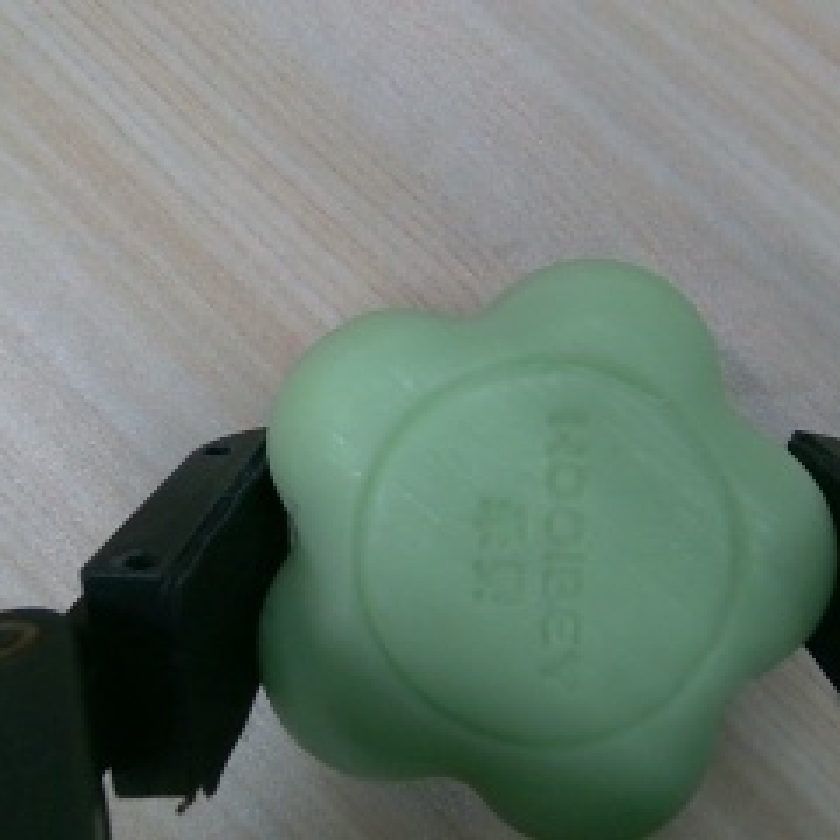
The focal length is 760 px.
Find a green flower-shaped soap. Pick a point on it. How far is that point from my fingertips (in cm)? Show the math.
Where the fingertips would meet: at (517, 463), depth ≈ 11.2 cm
Green flower-shaped soap: at (558, 568), depth ≈ 6.6 cm
Ahead = object depth - fingertip depth = 6.6 - 11.2 = -4.6 cm
Right of the fingertips ≈ 0.0 cm
Down from the fingertips ≈ 0.6 cm
Straight-line distance = √(ahead² + right² + down²) = √((-4.6)² + 0.0² + 0.6²) = 4.6 cm
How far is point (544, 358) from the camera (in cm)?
6.8
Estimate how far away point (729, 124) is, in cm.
11.8
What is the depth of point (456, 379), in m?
0.068
